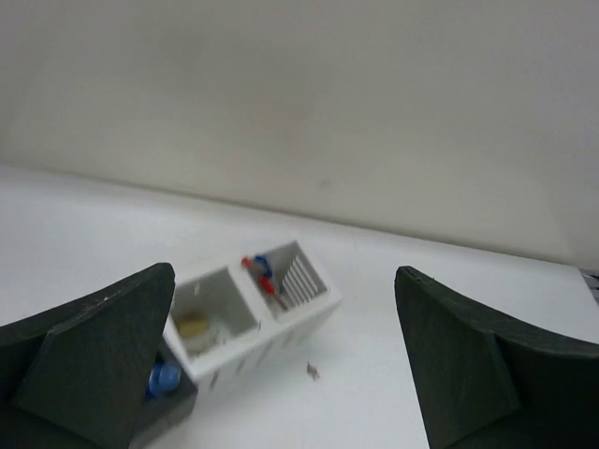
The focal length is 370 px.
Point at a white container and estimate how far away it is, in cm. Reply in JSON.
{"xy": [250, 329], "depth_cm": 39.2}
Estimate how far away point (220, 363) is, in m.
0.334
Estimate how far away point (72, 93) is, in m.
0.436
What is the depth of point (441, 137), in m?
0.495
